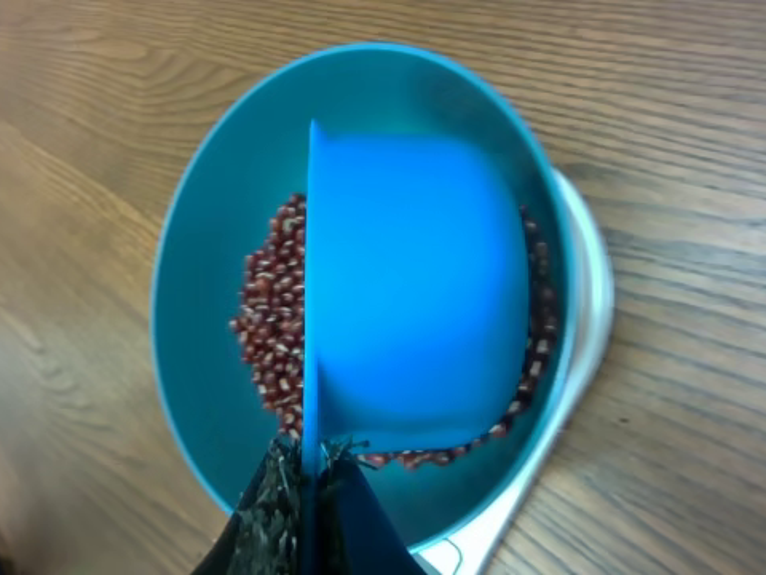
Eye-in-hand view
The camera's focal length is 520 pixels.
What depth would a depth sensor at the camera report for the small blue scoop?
About 4.0 inches
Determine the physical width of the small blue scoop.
About 1.8 inches
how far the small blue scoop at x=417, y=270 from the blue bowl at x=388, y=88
About 4.2 inches
